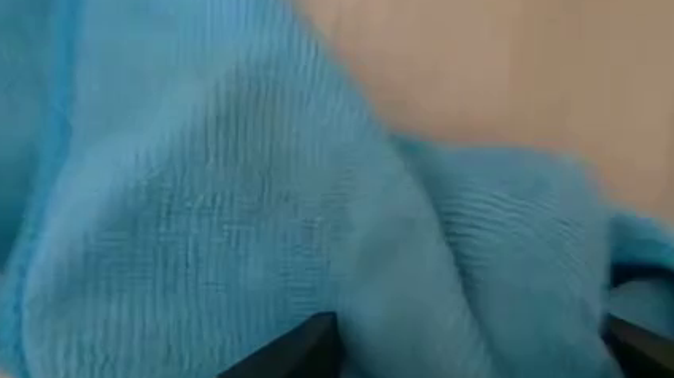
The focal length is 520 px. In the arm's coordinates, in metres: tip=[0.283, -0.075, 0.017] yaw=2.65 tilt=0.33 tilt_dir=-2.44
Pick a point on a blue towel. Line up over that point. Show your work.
Blue towel: pixel (169, 196)
Going straight down, the gripper lands at: (458, 344)
Offset right in the image ~ -0.059 m
Offset up in the image ~ 0.031 m
Image right, in the arm's axes = (cos(yaw), sin(yaw)) = (cos(2.65), sin(2.65)) = (-0.882, 0.472)
Image up, in the arm's axes = (-sin(yaw), cos(yaw)) = (-0.472, -0.882)
Move = offset right * image right + offset up * image up = -0.059 * (-0.882, 0.472) + 0.031 * (-0.472, -0.882) = (0.037, -0.055) m
Goal = tip + move = (0.283, -0.075) + (0.037, -0.055) = (0.320, -0.130) m
Length of the move = sqrt(0.037**2 + (-0.055)**2) = 0.066 m
Lined up before moving (within 0.02 m)? 0.066 >= 0.02, so no
